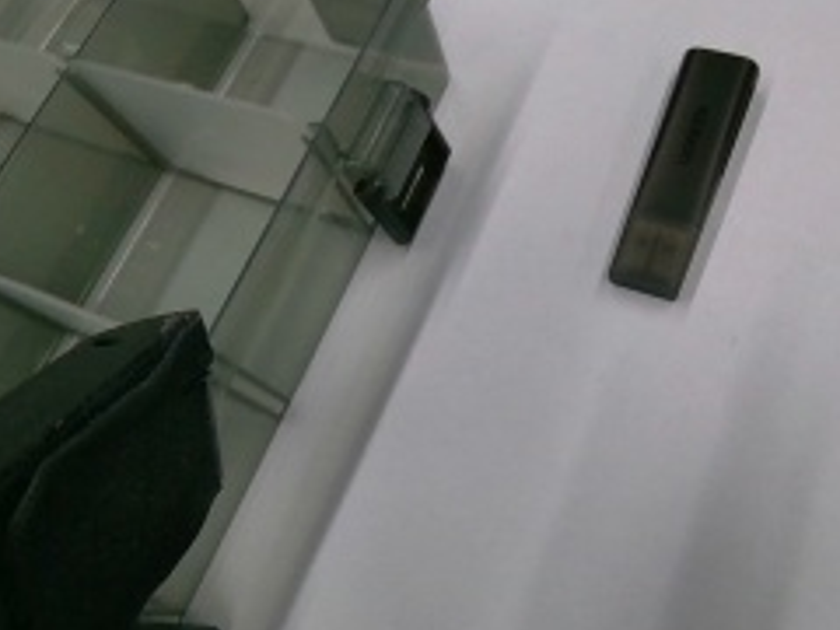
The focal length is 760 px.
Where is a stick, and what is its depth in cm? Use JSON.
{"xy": [687, 169], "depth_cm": 17.0}
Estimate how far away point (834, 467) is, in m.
0.150
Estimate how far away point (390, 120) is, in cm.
15.6
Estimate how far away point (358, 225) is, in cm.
17.1
